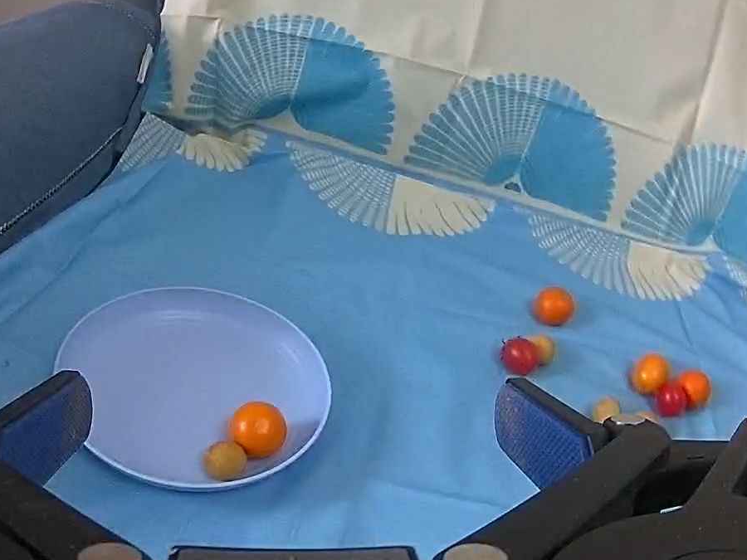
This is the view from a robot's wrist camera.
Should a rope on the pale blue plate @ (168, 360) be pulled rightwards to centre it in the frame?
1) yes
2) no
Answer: 1) yes
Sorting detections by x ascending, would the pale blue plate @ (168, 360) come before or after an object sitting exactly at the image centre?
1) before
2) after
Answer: 1) before
